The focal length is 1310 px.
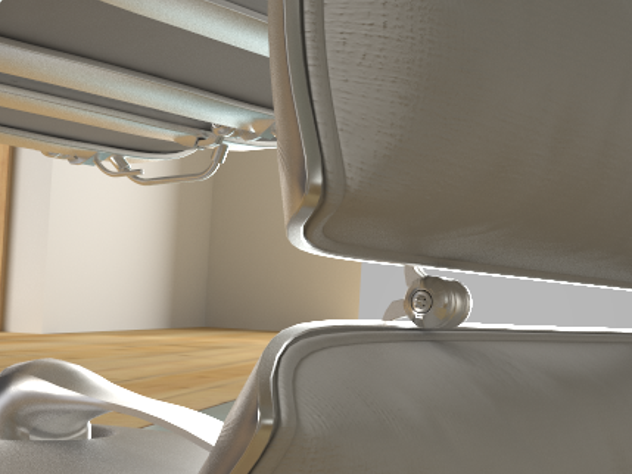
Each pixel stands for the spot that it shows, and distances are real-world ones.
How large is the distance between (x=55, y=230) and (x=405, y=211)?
4.07 meters

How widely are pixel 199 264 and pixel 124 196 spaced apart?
3.97 feet

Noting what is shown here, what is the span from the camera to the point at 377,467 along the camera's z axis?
1.29ft

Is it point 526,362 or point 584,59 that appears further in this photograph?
point 526,362

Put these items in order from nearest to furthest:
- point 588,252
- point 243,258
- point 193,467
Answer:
1. point 588,252
2. point 193,467
3. point 243,258

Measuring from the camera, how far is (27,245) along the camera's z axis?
14.2 ft

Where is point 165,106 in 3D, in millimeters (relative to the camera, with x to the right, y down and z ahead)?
(-92, -81, 835)

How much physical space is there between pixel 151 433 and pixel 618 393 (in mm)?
356

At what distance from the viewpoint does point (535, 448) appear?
485mm

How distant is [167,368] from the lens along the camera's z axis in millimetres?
2691

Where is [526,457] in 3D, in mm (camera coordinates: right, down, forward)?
(77, 81, 472)

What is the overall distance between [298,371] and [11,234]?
404 cm

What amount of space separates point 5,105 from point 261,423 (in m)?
0.49

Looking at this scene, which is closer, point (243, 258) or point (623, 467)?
point (623, 467)

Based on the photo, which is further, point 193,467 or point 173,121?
point 173,121

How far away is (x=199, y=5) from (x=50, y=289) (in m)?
3.77

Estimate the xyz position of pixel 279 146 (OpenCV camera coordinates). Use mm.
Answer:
(-10, -26, 385)

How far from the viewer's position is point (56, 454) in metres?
0.73

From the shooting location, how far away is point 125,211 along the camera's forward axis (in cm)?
509

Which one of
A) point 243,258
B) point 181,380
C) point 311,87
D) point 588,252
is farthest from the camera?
point 243,258

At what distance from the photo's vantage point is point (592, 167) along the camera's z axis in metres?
0.45

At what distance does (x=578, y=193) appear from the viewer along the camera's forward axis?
46 centimetres

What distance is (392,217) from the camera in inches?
15.5
